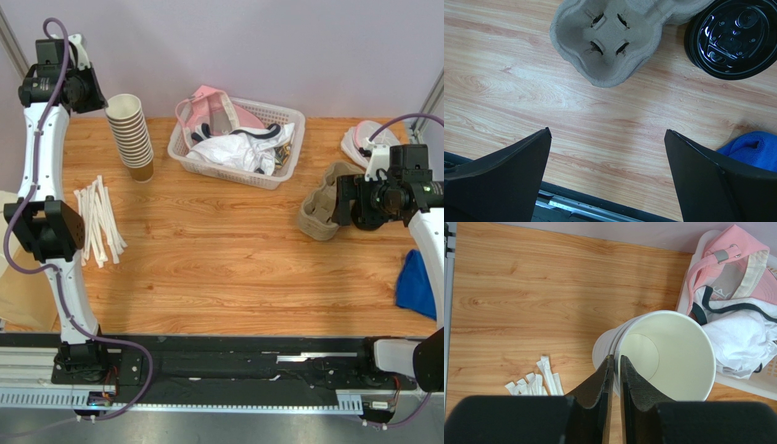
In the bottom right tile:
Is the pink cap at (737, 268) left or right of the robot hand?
right

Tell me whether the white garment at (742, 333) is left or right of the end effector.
right

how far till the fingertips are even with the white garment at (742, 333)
17.8 centimeters

